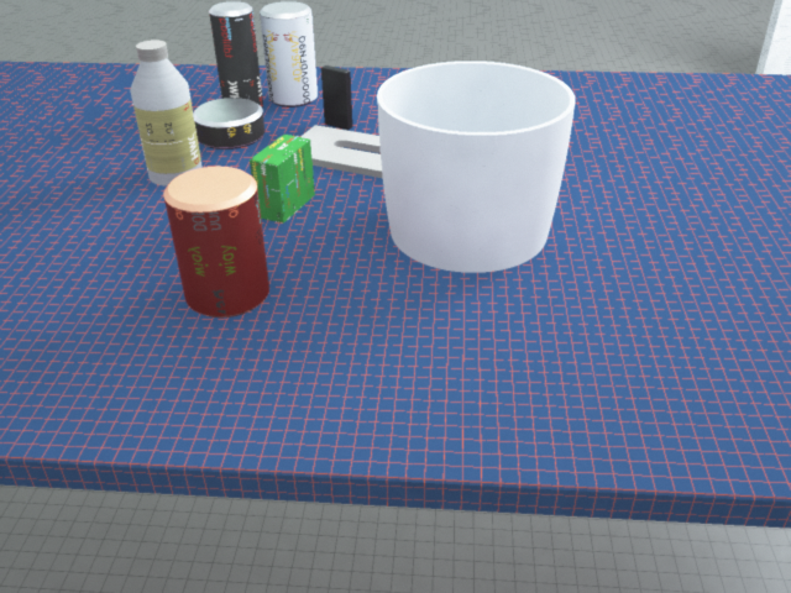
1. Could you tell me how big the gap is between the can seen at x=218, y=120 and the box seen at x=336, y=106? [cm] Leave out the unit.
8
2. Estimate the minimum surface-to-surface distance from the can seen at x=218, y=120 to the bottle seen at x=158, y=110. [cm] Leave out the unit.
4
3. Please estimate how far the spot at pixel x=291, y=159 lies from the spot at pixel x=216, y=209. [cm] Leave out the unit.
19
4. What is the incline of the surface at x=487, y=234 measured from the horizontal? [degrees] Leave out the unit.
85
